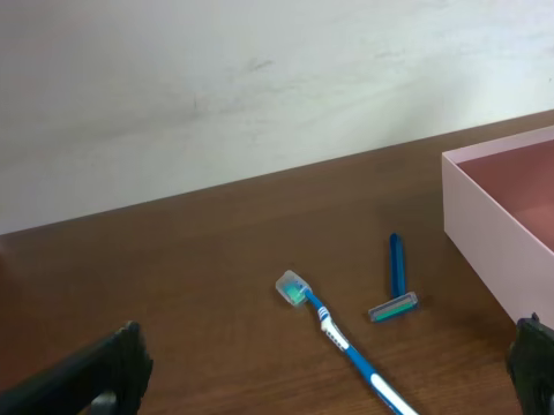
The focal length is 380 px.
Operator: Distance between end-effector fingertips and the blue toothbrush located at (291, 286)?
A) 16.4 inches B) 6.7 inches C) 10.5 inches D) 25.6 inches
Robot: C
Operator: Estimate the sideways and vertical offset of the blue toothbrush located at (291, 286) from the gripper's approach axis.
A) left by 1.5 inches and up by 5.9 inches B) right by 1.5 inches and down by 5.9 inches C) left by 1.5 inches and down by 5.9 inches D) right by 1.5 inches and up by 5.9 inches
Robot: C
